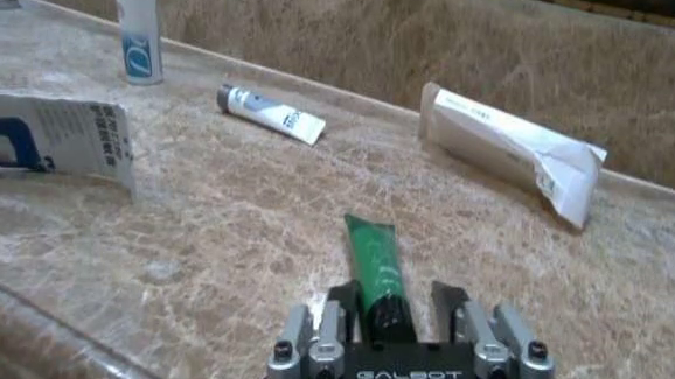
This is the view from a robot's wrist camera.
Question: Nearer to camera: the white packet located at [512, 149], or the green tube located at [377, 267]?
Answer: Closer: the green tube

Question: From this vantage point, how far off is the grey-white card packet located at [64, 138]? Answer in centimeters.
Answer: It's about 26.8 centimetres away.

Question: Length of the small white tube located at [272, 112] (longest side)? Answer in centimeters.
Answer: close to 11.6 centimetres

